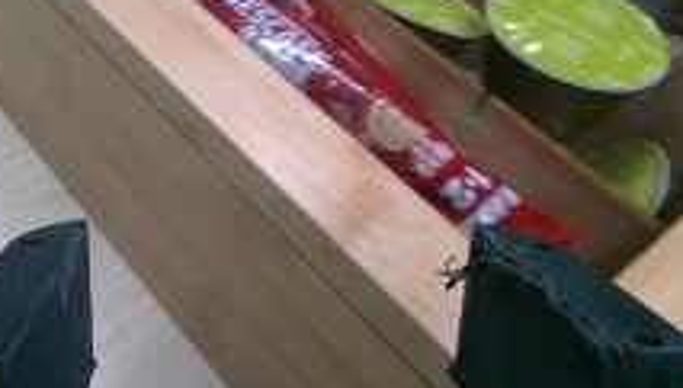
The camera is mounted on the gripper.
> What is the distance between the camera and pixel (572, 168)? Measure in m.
0.187
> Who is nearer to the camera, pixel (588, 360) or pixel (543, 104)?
pixel (588, 360)
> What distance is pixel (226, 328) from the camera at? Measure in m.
0.185
